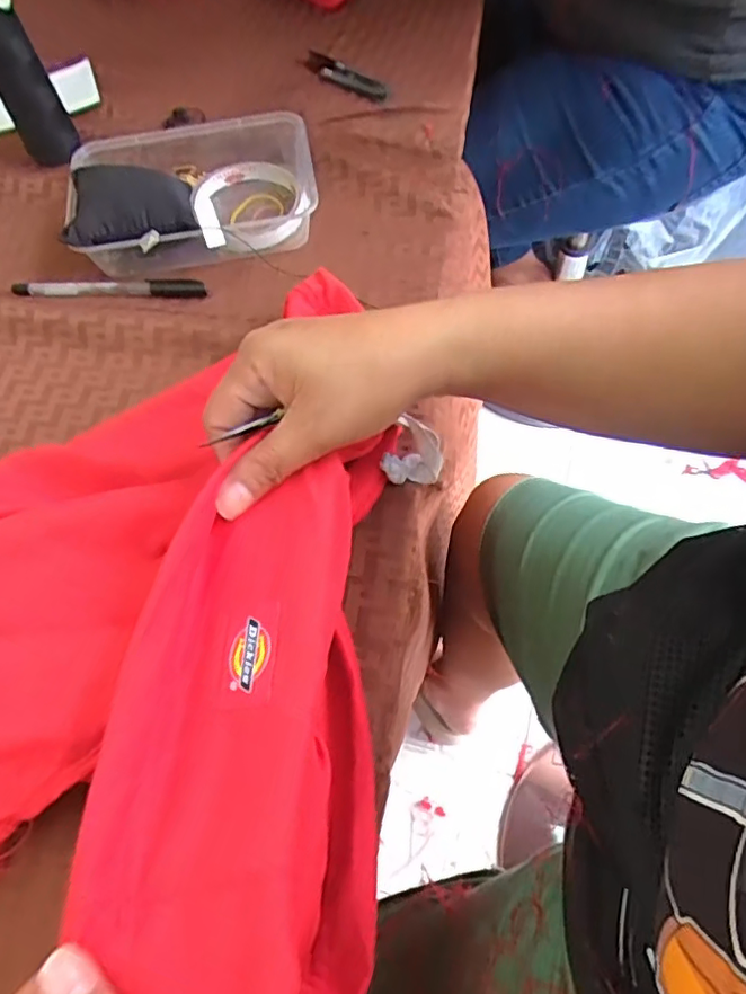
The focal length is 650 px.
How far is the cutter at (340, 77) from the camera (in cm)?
56.2
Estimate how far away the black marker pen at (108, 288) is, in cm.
45.5
